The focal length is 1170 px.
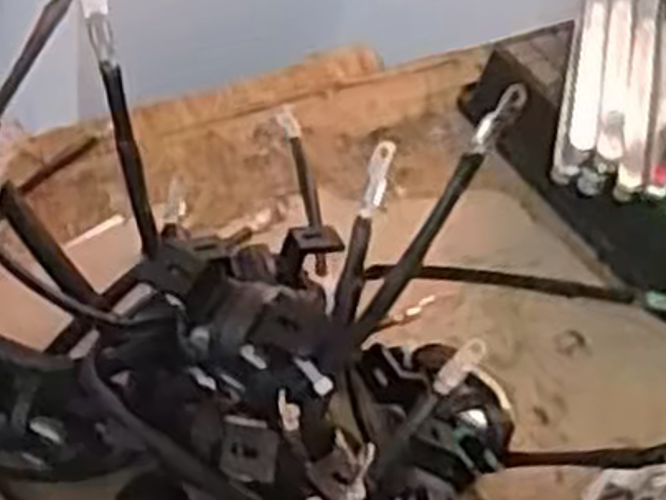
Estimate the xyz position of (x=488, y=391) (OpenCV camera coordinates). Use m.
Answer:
(0.094, 0.088, 0.733)

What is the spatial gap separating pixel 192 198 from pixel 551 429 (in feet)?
1.04

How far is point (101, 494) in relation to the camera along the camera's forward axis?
656 mm

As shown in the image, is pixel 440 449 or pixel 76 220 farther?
pixel 76 220

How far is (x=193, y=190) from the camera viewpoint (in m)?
0.90

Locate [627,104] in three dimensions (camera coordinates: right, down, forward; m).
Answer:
(0.214, -0.106, 0.913)

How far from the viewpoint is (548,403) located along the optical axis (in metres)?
0.79

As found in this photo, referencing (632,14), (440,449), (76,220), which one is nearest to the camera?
(440,449)

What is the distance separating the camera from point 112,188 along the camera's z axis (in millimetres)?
885

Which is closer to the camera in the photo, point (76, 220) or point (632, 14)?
point (76, 220)

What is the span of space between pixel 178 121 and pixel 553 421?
1.243ft

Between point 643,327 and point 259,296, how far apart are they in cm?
34.7

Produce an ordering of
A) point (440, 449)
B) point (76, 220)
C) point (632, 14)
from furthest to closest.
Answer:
1. point (632, 14)
2. point (76, 220)
3. point (440, 449)

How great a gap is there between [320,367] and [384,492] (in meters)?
0.10

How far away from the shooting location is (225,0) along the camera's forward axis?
168.8cm

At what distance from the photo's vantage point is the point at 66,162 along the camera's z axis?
86.7cm

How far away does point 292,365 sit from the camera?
58.5 centimetres

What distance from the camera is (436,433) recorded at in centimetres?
67.6

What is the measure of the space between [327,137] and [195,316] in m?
0.39

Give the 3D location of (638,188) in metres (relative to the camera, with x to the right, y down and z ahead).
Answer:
(0.208, -0.041, 0.849)

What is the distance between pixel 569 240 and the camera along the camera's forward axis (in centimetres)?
91.7

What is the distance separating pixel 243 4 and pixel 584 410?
3.441 ft
